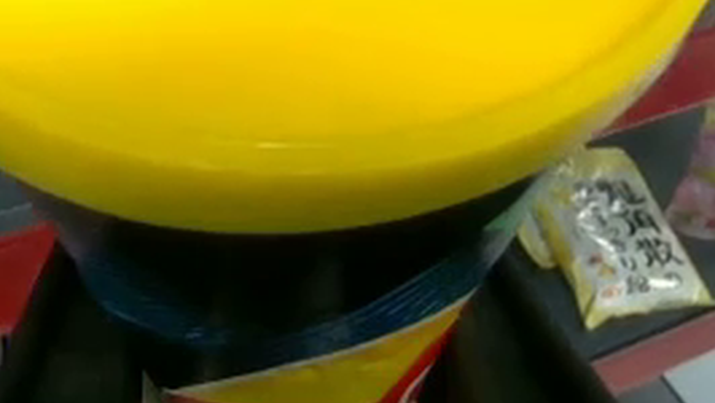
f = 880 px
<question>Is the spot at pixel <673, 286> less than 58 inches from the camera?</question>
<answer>yes</answer>
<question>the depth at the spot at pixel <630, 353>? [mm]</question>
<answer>846 millimetres</answer>
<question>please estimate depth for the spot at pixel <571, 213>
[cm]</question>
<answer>90.4 centimetres</answer>
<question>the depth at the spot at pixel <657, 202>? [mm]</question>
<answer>942 millimetres</answer>
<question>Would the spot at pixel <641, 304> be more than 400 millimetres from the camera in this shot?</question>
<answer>yes</answer>
